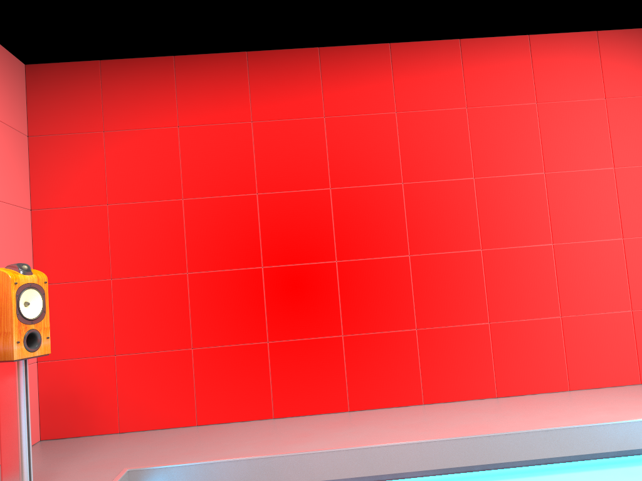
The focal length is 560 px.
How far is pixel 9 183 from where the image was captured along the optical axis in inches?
135

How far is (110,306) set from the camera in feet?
12.0

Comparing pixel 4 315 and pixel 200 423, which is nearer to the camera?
pixel 4 315

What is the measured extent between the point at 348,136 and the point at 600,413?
2297 millimetres

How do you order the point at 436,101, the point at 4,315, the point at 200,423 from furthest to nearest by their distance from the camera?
the point at 436,101 → the point at 200,423 → the point at 4,315

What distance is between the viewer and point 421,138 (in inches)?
152

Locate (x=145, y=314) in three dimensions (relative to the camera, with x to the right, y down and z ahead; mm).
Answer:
(-1156, 486, 3669)

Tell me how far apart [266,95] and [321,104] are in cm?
38

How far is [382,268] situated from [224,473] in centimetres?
164

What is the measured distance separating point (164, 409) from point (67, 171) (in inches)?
67.2

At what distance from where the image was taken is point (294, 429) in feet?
11.0

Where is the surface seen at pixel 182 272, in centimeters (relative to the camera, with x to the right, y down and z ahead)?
(-92, 21, 370)

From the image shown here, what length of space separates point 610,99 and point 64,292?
398 cm

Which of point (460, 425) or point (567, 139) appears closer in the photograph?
point (460, 425)

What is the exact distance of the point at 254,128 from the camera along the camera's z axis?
3.80 meters

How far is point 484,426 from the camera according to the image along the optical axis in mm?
3080

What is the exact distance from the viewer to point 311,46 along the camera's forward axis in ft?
12.7

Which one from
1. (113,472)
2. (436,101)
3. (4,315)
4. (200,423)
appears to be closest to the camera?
(4,315)

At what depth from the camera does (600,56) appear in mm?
3964

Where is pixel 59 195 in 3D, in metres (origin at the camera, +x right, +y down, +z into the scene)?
(-1.74, -0.30, 3.70)

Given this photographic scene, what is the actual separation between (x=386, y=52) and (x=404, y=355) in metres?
2.09

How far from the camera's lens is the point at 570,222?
3.85 m

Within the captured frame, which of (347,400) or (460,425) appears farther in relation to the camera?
(347,400)
